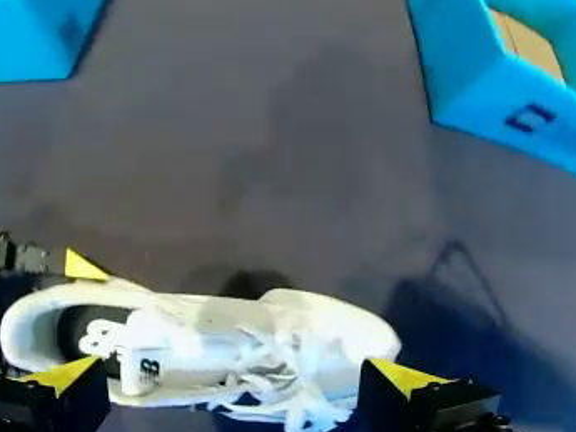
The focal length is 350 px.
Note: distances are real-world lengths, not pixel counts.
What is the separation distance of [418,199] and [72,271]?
1.070ft

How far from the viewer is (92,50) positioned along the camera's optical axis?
323 millimetres

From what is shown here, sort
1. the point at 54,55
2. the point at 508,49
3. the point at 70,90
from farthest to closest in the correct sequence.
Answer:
the point at 508,49
the point at 70,90
the point at 54,55

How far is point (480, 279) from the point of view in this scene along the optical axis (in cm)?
34.2

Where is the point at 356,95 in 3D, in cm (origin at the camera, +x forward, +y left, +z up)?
(36.3, -7.7, 13.0)

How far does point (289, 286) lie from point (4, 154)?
0.325m

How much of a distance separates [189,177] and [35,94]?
0.212 metres

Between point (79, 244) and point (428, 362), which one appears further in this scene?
point (428, 362)

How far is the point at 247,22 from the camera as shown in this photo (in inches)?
14.34

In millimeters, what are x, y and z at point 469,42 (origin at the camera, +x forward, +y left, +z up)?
(291, -190, 175)

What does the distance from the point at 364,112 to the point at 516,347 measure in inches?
12.85

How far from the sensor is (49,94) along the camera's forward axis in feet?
0.990

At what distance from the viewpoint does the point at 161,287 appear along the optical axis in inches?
11.10

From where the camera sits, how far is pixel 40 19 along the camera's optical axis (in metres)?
0.222

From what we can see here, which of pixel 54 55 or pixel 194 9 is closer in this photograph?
pixel 54 55

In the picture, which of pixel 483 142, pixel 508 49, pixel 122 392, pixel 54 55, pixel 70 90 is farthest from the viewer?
pixel 508 49

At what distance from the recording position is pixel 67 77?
308 millimetres

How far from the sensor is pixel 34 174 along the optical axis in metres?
0.280

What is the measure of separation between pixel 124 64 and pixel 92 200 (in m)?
0.157

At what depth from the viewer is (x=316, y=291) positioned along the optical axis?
30.6 centimetres

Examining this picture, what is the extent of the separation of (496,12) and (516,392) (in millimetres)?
595

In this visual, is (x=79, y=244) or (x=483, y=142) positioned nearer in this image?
(x=79, y=244)

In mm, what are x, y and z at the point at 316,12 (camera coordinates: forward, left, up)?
(387, -43, 253)
